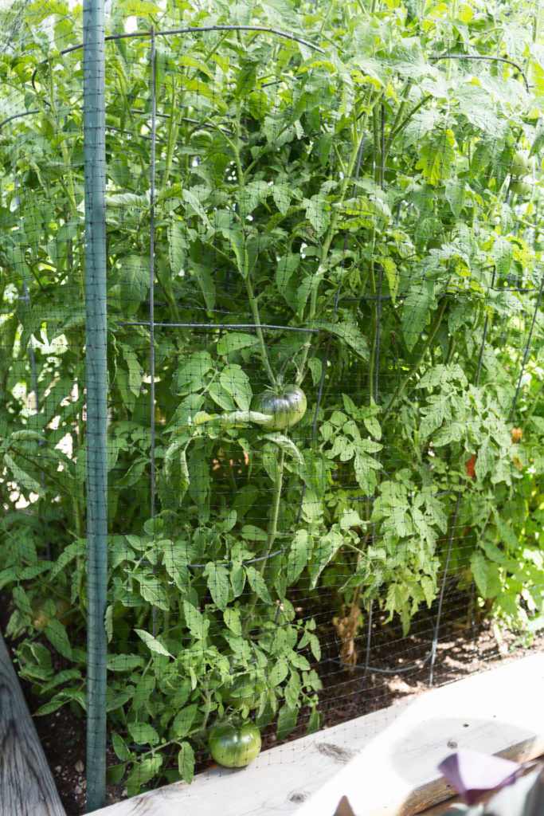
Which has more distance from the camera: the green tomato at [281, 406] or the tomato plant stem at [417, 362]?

the tomato plant stem

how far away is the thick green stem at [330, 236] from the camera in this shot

about 1.27 m

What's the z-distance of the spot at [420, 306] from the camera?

about 1.34 m

